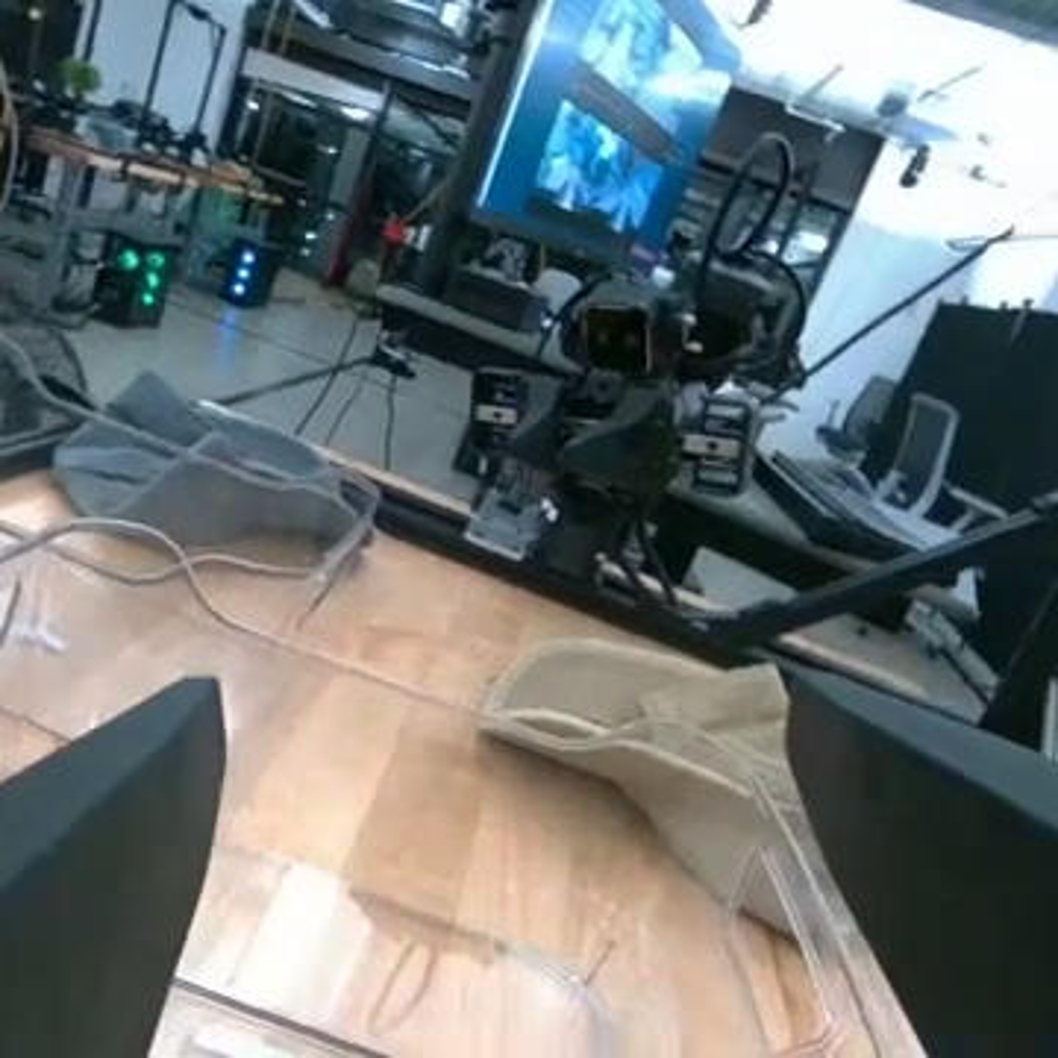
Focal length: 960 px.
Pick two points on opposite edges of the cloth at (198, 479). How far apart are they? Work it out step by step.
Real span ≈ 20.1 cm
Endpoints: (83, 427), (338, 543)
Apparent span = √((338 - 83)² + (543 - 427)²) = 280 px
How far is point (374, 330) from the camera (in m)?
1.369
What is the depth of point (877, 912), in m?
0.090
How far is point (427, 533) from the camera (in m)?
0.772
